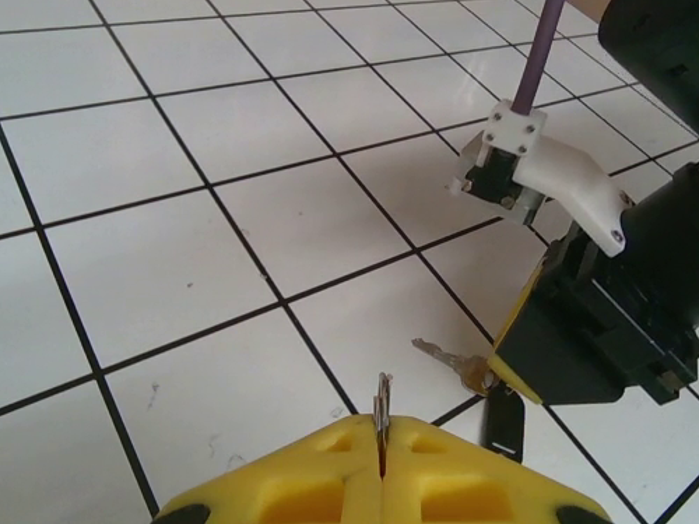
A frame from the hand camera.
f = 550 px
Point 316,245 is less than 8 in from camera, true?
No
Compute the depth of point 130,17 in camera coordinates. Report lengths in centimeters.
About 46.4 cm
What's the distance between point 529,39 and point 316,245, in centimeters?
About 43.5 cm
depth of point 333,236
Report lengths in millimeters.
About 355 mm
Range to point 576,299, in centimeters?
About 22.0 cm
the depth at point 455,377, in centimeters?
About 30.7 cm
